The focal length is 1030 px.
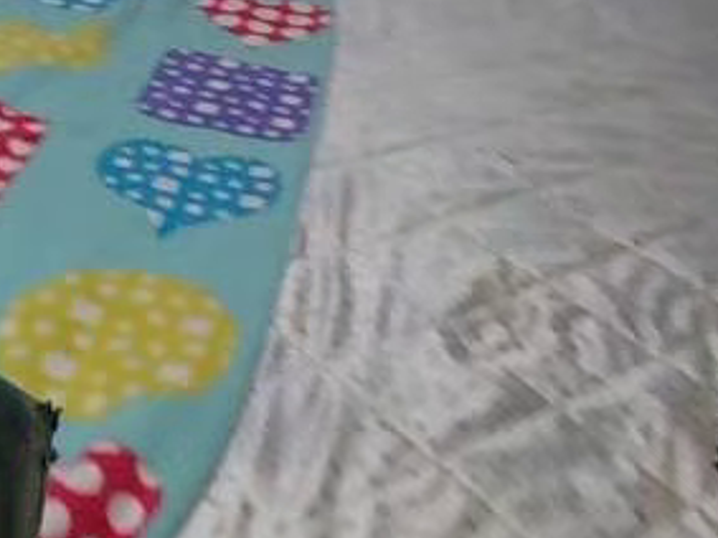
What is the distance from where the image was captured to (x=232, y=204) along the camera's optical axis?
27.86 inches

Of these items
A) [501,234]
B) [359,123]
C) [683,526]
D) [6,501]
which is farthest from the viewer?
[359,123]

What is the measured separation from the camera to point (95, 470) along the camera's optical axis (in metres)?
0.46

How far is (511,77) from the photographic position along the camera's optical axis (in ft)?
3.26

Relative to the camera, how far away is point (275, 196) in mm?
728

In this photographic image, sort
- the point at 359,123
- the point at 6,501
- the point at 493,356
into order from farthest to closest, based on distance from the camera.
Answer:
the point at 359,123
the point at 493,356
the point at 6,501

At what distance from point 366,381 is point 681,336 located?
226 millimetres

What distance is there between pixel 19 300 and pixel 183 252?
4.35 inches

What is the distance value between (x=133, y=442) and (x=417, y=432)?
0.15 m

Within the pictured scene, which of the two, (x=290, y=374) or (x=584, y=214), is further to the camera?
(x=584, y=214)

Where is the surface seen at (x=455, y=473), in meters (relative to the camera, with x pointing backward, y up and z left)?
(-0.527, -0.106, -0.049)

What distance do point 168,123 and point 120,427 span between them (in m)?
0.34

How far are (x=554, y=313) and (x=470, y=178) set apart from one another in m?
0.17

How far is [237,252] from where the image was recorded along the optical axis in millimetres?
657

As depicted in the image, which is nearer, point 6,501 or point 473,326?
point 6,501

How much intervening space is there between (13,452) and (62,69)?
787 mm

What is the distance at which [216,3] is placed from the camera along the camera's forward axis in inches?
39.36

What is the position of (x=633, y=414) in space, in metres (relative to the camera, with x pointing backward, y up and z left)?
(-0.595, -0.085, -0.156)

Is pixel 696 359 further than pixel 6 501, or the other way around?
pixel 696 359

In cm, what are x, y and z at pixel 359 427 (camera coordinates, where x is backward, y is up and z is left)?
(-54.4, -8.5, 0.0)

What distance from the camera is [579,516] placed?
1.694 ft

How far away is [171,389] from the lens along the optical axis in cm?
53.4

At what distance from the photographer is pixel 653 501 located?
535mm
